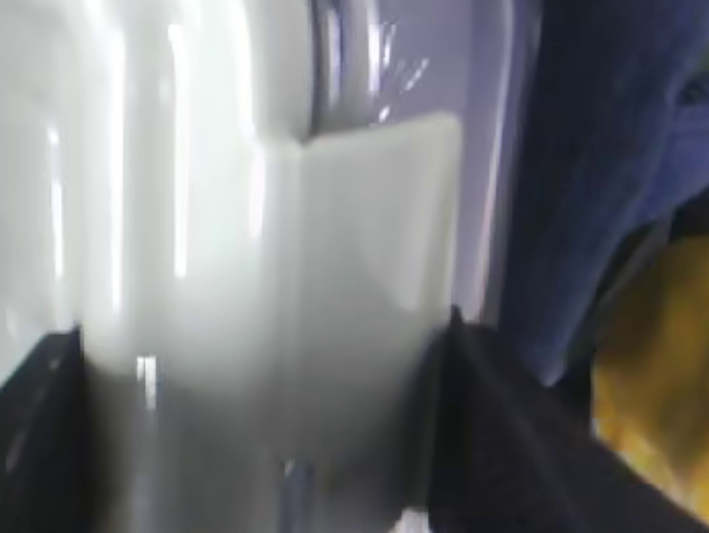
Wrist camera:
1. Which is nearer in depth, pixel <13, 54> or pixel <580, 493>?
pixel <580, 493>
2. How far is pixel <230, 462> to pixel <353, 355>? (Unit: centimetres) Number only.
1.6
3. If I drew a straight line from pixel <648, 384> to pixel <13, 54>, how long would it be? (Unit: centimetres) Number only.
15.8
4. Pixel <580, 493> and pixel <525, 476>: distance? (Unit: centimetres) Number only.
0.5
